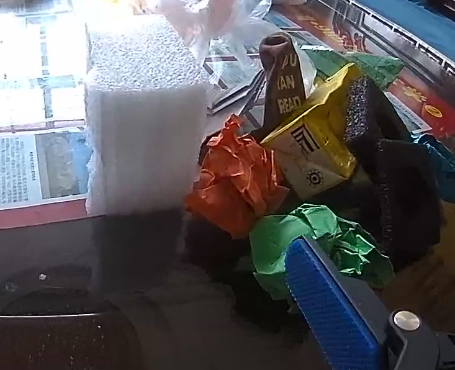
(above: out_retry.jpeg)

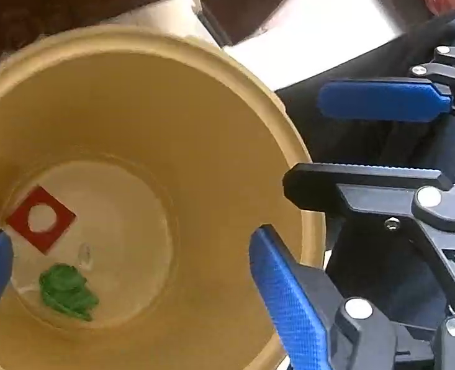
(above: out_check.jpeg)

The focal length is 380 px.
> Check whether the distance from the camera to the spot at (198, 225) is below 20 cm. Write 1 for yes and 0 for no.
0
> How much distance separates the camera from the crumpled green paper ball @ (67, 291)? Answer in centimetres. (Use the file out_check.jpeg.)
42.0 cm
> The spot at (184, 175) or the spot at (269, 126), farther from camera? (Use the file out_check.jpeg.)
the spot at (184, 175)
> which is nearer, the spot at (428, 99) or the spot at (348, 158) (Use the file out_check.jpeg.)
the spot at (428, 99)
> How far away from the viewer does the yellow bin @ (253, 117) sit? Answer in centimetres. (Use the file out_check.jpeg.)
29.6 cm
